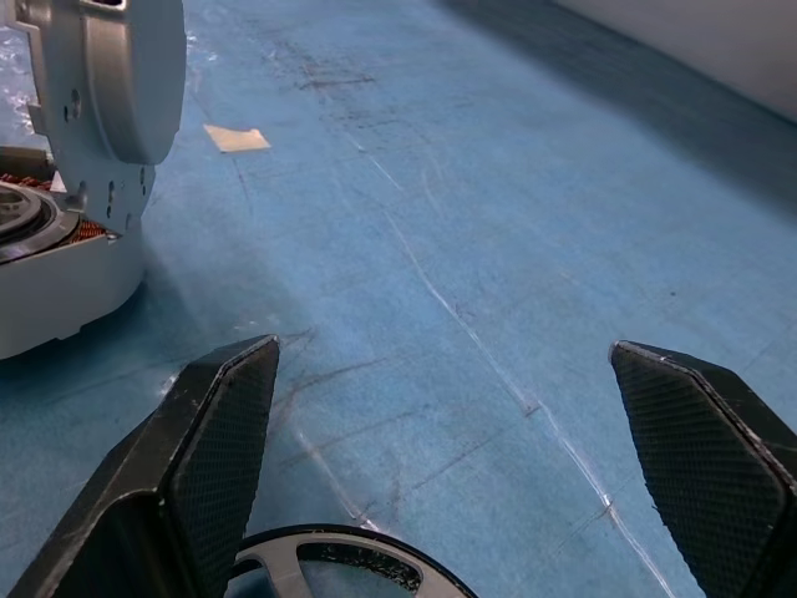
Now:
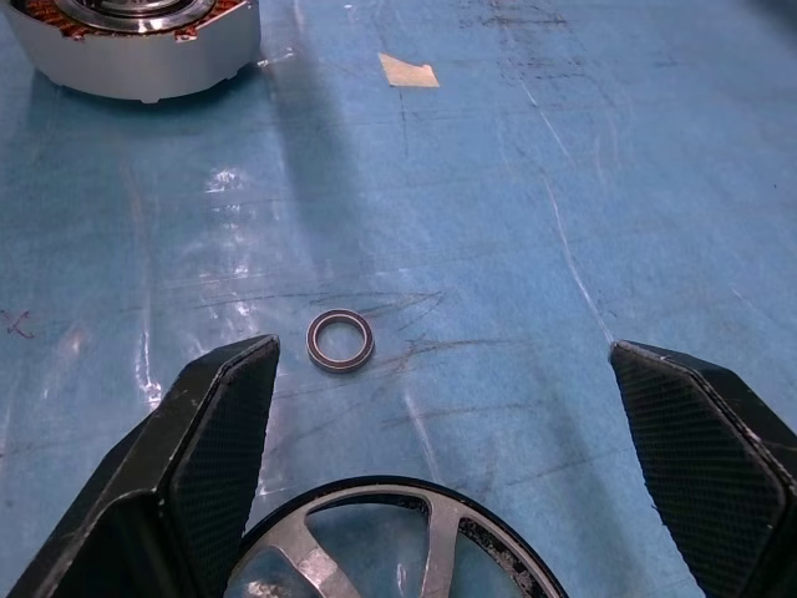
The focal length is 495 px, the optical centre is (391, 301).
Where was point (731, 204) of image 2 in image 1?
[542, 206]
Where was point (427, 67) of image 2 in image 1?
[255, 131]
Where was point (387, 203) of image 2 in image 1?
[242, 259]
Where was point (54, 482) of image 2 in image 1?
out of view
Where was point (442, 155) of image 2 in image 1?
[286, 206]
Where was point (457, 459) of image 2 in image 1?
[362, 479]
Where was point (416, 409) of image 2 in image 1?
[311, 443]
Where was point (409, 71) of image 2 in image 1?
[238, 137]
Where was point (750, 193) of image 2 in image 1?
[554, 195]
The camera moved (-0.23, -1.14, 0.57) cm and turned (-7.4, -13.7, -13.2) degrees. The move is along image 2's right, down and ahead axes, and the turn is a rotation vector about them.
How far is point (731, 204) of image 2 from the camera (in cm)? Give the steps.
Same point in image 1: (542, 206)
Lens distortion: small
Corrected for the turn = (542, 206) rotated by (7.4, 13.7, 13.2) degrees = (721, 181)
Disparity in y = 181 − 204 = -23 px
Pixels from centre = 181 − 301 = -120 px
Depth = (focal length × move down − pixels from centre × move ahead) / disparity = (495 × (-1.14) − (-120) × 0.57) / (-23) = (-564.3 − (-68.4)) / (-23) = -495.9 / (-23) = 21.6 cm
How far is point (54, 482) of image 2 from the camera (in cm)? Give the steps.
Same point in image 1: out of view, so can't triangulate
Depth ≈ 12.1 cm
